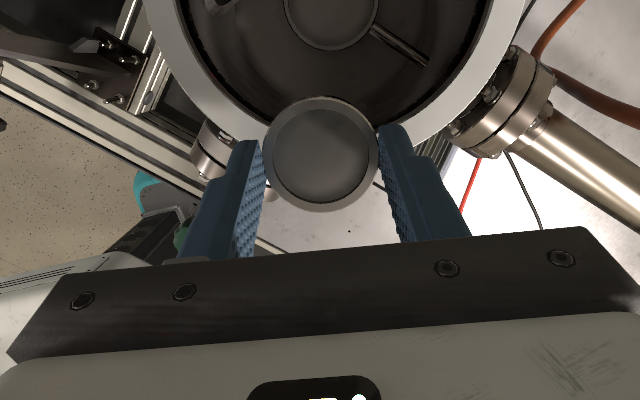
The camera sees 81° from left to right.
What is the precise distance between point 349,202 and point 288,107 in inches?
1.90

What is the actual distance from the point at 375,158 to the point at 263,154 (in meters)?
0.05

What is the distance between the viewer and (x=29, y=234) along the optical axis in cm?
153.5

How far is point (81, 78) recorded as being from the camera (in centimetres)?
47.2

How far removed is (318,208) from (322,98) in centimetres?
4.7

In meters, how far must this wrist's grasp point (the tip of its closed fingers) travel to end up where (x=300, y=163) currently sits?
0.01

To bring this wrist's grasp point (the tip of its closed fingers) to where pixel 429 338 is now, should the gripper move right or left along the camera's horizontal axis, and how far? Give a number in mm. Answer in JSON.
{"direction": "right", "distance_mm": 17}

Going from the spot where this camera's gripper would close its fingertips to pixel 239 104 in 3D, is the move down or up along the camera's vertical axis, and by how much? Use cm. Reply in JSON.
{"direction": "up", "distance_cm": 3.0}

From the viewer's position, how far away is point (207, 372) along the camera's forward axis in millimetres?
58

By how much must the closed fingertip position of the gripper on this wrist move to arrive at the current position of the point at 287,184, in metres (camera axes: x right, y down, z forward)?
(-0.015, 0.013, 0.004)

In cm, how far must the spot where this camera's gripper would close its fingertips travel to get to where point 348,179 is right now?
1.7

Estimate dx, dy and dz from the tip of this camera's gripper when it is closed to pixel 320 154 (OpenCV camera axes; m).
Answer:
(0.000, 0.001, -0.001)

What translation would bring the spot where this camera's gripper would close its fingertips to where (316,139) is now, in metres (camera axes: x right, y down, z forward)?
(-0.002, -0.005, -0.003)

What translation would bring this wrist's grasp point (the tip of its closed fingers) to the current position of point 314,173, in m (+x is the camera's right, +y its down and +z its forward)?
(-0.003, 0.009, 0.002)

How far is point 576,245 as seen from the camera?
72mm

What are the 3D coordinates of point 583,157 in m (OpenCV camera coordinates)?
(0.171, -0.027, 0.244)

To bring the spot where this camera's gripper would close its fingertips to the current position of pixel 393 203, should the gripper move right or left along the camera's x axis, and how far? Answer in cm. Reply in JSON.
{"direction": "right", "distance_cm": 2.5}

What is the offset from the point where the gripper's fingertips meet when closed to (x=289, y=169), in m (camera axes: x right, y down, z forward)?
(-0.013, 0.007, 0.002)

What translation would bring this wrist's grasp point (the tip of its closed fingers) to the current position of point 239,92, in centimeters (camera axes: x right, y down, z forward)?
(-4.6, -4.1, 5.1)

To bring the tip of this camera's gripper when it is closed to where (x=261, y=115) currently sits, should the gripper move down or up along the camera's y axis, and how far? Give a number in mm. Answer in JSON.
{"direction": "up", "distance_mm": 25}
